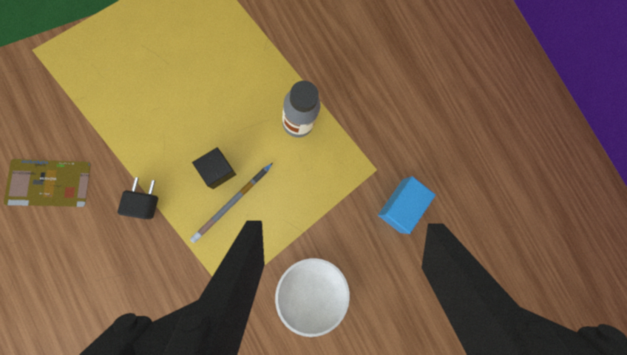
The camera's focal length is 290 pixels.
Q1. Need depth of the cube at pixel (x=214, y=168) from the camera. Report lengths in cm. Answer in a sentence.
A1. From where the picture was taken, the cube at pixel (x=214, y=168) is about 34.0 centimetres away.

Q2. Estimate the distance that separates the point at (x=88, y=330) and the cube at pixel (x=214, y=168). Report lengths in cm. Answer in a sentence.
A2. The distance of the point at (x=88, y=330) from the cube at pixel (x=214, y=168) is about 22.9 centimetres.

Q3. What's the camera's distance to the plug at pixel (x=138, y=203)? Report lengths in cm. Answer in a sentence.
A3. The distance from the camera to the plug at pixel (x=138, y=203) comes out to 33.6 centimetres.

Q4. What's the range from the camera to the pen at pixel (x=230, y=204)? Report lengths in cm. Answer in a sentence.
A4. Measured from the camera, the pen at pixel (x=230, y=204) is 36.2 centimetres away.

